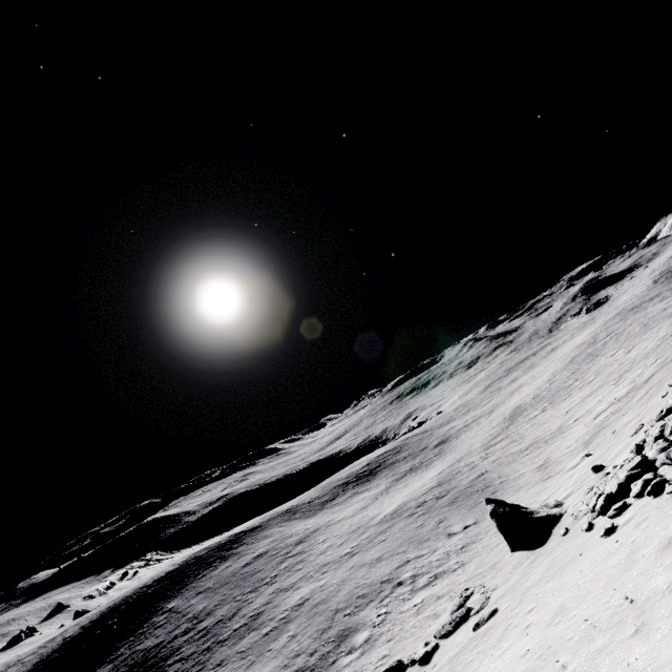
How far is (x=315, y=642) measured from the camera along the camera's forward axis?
20.2 metres

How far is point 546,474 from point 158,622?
46.7 meters

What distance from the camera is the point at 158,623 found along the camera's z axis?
39.8 metres

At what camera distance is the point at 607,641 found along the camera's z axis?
233 inches

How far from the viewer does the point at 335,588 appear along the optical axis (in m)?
24.9

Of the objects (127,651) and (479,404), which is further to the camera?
(479,404)

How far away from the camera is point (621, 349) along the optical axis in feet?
125

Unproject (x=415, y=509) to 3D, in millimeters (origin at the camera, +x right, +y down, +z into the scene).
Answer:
(7093, 15548, 30062)

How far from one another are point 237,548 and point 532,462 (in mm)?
46757

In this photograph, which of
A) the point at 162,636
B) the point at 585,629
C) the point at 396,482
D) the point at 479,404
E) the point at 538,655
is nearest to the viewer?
the point at 585,629

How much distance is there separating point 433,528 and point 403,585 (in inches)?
226

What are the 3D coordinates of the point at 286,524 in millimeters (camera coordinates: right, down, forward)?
(-8229, 31097, 55438)

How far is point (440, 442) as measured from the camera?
198 ft

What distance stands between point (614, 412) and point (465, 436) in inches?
1216

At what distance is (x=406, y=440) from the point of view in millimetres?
78250

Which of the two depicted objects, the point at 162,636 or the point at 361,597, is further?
the point at 162,636

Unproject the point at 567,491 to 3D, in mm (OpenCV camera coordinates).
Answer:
(12016, 8092, 17438)

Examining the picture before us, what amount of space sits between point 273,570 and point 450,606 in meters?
29.0

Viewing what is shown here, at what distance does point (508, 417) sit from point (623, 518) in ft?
131

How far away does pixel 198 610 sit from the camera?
121ft

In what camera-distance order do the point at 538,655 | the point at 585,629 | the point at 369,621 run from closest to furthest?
the point at 585,629 → the point at 538,655 → the point at 369,621

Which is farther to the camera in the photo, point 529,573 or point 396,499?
point 396,499

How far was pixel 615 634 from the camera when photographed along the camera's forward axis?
5.89 metres
